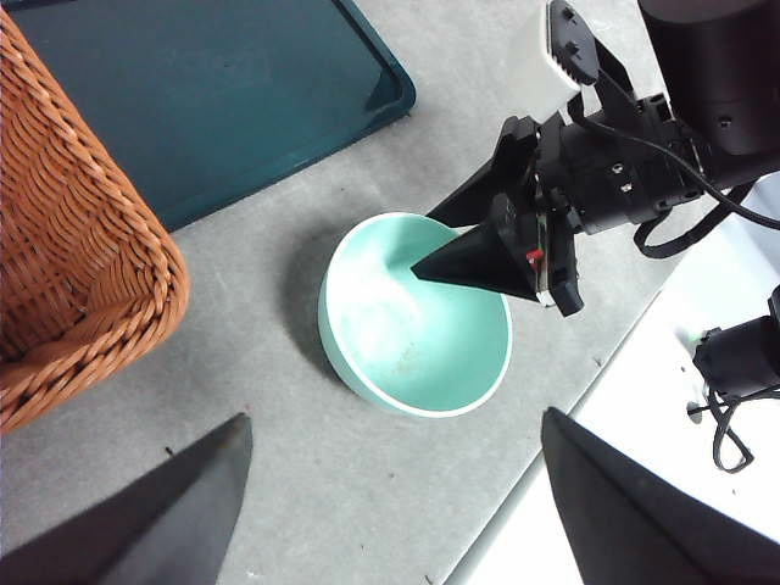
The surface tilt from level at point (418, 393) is 55°.
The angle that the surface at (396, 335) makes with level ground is 1°.
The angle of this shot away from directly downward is 36°.
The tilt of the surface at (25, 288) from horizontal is 1°.
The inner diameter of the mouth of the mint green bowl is 4.6 inches.
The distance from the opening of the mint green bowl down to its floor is 2.0 inches.
